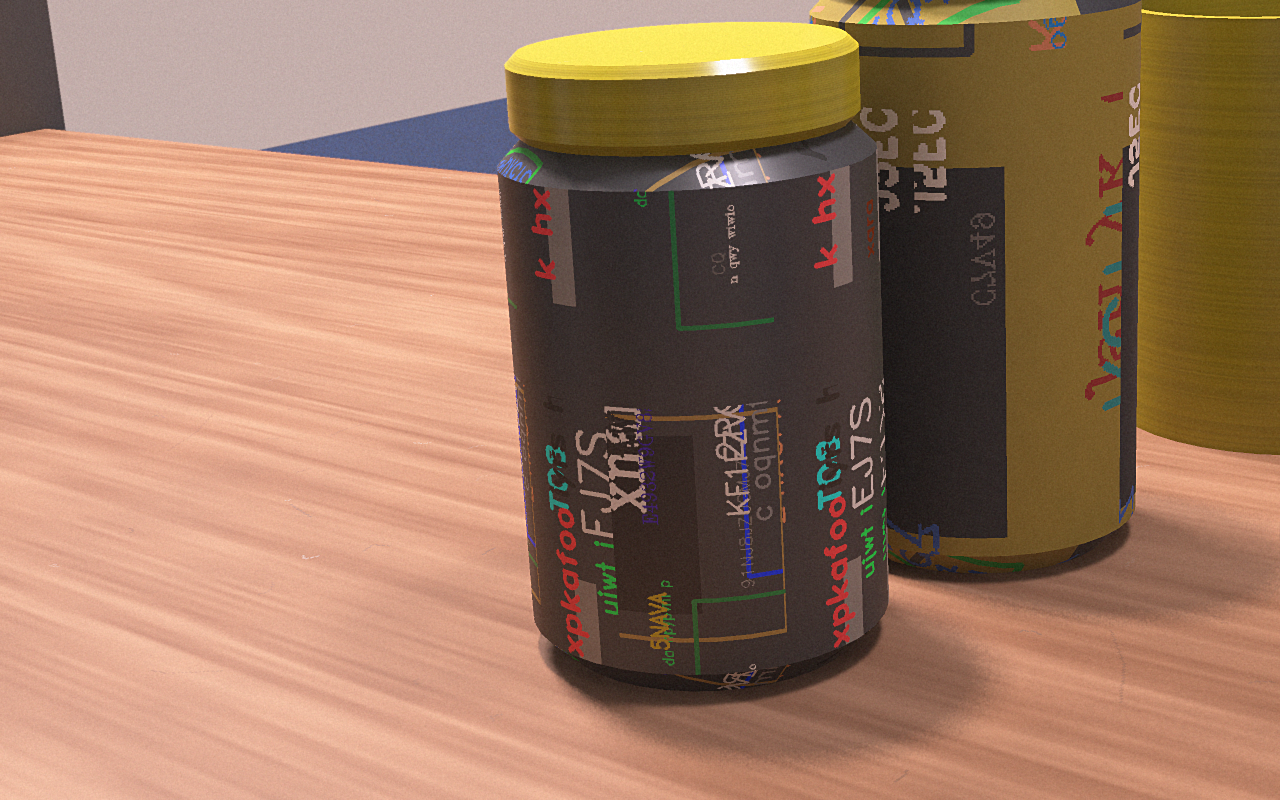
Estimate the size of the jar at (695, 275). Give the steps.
Actual size ≈ 12.2 cm
Endpoints: (677, 24), (725, 689)
Apparent size = √((725 - 677)² + (689 - 24)²) = 667 px
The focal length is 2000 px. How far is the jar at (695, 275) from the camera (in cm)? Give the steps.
Distance from the camera = focal length × actual size / apparent size = 2000 × 12.2 / 667 = 36.6 cm
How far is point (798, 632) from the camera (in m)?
0.35
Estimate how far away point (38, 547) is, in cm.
45.4
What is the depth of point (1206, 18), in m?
0.44
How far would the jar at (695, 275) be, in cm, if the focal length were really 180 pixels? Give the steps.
Distance from the camera = focal length × actual size / apparent size = 180 × 12.2 / 667 = 3.3 cm
